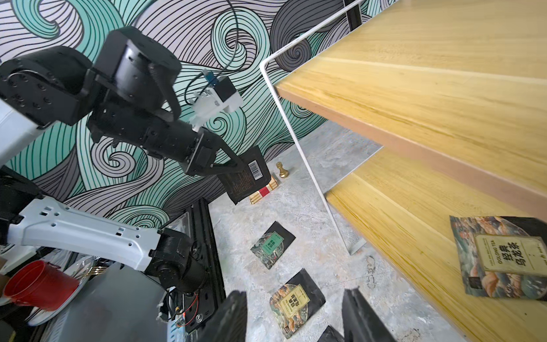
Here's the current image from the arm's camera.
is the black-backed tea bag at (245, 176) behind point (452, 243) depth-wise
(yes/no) Yes.
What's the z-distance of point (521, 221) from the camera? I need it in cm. It's about 18.8 centimetres away.
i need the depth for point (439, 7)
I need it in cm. I'd say 17.6 centimetres.
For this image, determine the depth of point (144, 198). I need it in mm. Close to 729 millimetres.
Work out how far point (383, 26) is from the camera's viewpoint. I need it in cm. Around 20.9 centimetres.
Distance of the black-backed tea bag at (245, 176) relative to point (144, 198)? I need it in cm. approx 48.4 centimetres
